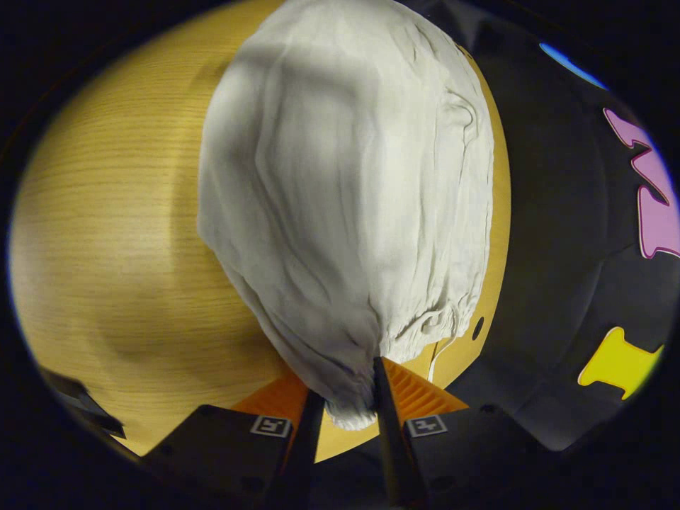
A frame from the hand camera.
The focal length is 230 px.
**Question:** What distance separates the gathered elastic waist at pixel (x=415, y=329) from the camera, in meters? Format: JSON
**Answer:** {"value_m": 0.17}

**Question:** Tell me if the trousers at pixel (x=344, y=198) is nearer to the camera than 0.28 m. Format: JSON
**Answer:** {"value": true}

